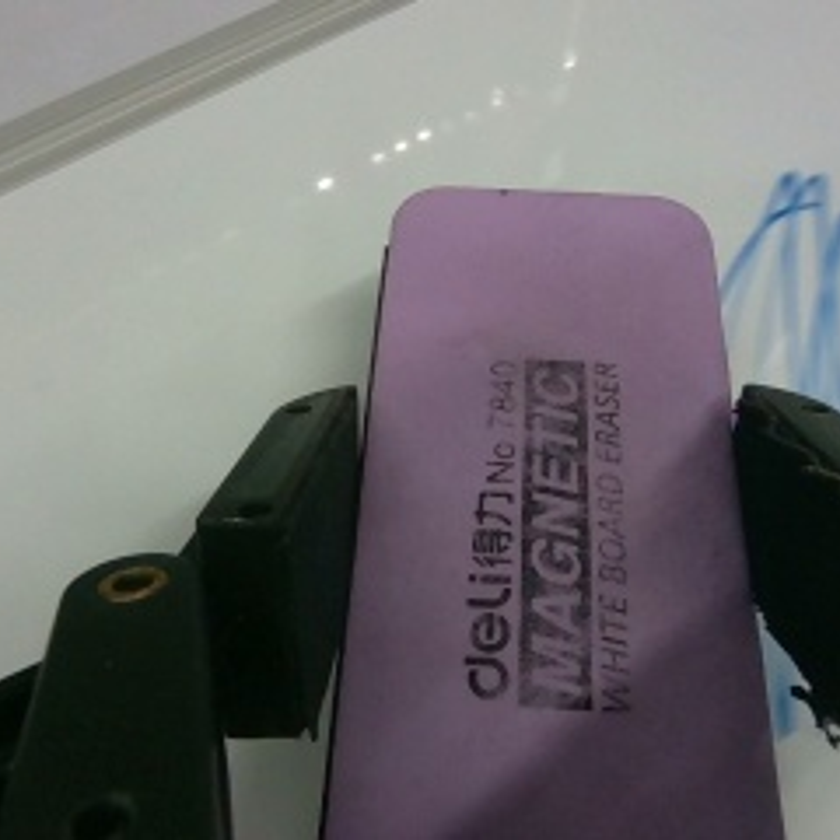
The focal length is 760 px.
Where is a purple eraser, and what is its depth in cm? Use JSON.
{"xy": [554, 715], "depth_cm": 7.7}
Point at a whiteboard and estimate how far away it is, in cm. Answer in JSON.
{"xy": [8, 390], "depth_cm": 13.7}
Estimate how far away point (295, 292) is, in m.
0.147
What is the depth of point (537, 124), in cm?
16.6
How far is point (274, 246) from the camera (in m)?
0.152
